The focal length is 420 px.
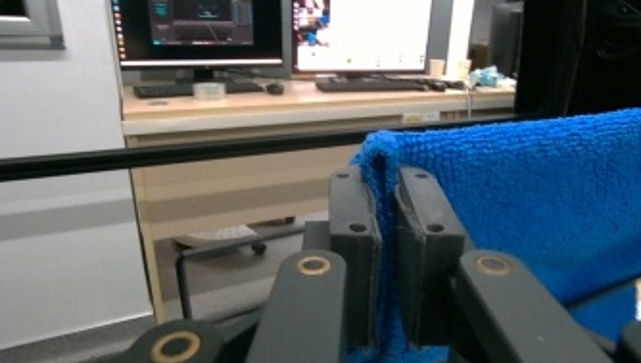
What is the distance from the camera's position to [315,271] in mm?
70

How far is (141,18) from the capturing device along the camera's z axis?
4.686 ft

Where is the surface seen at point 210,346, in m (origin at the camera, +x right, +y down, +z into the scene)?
(-0.015, 0.023, 0.059)

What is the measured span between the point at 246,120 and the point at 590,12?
1.11 m

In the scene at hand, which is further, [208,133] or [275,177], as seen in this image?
[275,177]

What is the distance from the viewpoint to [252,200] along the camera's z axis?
4.678ft

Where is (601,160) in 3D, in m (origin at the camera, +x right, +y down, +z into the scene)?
(0.091, -0.007, 0.130)

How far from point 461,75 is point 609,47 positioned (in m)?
0.70

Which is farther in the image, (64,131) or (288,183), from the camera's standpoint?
(288,183)

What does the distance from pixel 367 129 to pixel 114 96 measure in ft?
2.24

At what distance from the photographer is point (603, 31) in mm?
1299

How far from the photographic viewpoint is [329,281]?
67mm

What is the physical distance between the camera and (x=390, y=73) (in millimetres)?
1797

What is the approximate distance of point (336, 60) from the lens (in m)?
1.71

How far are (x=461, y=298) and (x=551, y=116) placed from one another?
1.54 metres

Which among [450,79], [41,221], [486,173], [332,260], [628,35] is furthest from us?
[450,79]

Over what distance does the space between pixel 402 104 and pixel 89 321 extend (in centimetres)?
122.5

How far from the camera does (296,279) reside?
6.7 centimetres

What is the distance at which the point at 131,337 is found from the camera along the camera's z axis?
1.33 meters

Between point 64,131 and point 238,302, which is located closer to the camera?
point 64,131

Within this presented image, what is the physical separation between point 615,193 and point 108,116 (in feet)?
3.95

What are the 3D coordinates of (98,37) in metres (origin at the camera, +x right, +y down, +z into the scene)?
(-0.558, -0.363, 1.062)

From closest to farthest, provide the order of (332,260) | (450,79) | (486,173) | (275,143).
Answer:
(332,260), (486,173), (275,143), (450,79)
